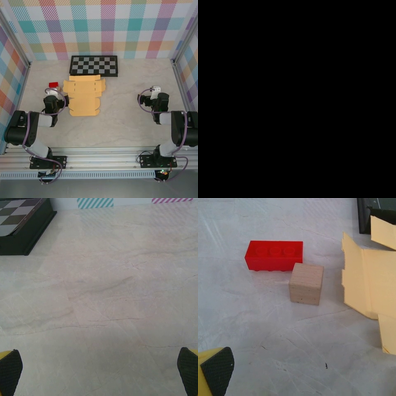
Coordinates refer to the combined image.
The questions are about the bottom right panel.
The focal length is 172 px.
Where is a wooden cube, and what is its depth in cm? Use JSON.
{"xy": [306, 283], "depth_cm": 15.9}
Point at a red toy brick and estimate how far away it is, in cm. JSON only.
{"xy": [274, 255], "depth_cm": 19.0}
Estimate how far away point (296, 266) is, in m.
0.171
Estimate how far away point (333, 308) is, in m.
0.179
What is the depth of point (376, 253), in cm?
23.4
